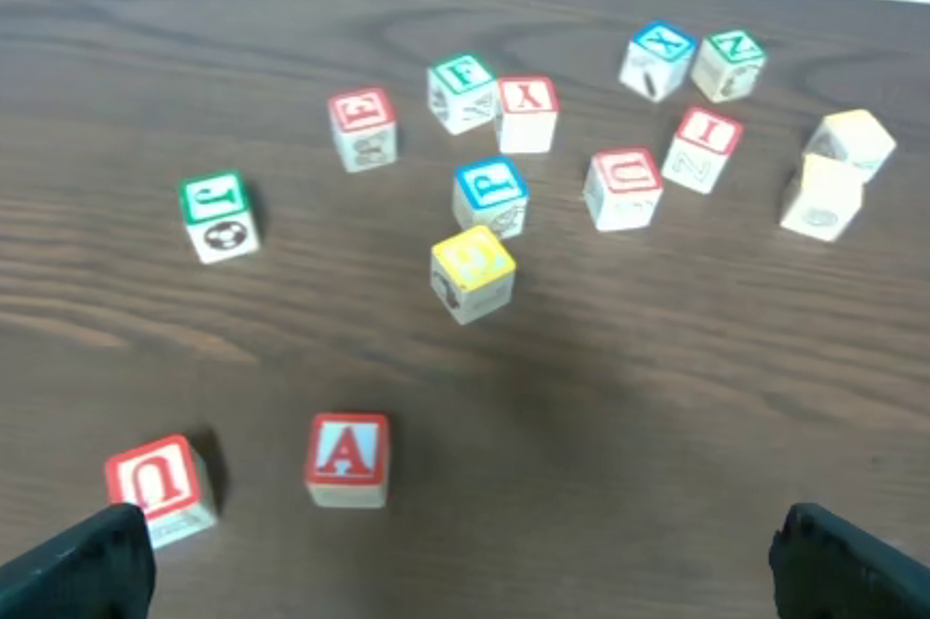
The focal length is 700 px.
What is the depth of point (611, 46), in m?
0.468
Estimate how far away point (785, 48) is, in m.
0.475
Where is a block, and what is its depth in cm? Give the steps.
Location: (346, 452)
Opposite edges: (347, 413), (347, 506)
Apparent span = 506 − 413 = 93 px
True span ≈ 3.7 cm
Depth = focal length × true span / apparent span = 700 × 3.7 / 93 = 27.8 cm
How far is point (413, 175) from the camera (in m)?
0.397
